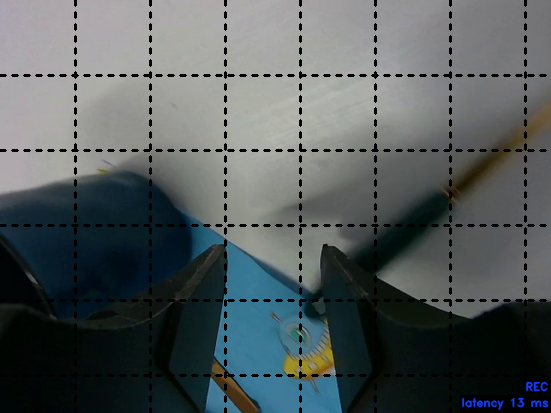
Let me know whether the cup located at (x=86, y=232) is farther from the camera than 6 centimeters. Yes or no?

yes

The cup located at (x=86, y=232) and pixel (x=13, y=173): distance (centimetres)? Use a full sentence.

In the real scene, the cup located at (x=86, y=232) and pixel (x=13, y=173) are separated by 17 centimeters, point to point.

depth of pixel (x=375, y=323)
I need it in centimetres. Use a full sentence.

The estimated depth of pixel (x=375, y=323) from the camera is 7 centimeters.

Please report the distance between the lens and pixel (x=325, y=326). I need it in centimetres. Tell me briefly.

The distance between the lens and pixel (x=325, y=326) is 18 centimeters.

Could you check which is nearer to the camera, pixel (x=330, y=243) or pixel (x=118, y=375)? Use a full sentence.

Comparing pixel (x=330, y=243) and pixel (x=118, y=375), the smaller distance from the camera belongs to pixel (x=118, y=375).

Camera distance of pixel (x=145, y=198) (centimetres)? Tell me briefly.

The distance between the lens and pixel (x=145, y=198) is 18 centimeters.

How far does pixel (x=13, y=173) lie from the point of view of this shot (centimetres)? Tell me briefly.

The camera is separated from pixel (x=13, y=173) by 26 centimeters.

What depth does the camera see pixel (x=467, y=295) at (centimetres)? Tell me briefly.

In camera coordinates, pixel (x=467, y=295) has a depth of 15 centimeters.

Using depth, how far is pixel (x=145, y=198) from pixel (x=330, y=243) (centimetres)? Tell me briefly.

Between pixel (x=145, y=198) and pixel (x=330, y=243), the distance is 10 centimeters.

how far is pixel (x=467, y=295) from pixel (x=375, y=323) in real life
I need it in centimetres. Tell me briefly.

Straight-line distance, pixel (x=375, y=323) to pixel (x=467, y=295): 10 centimeters.

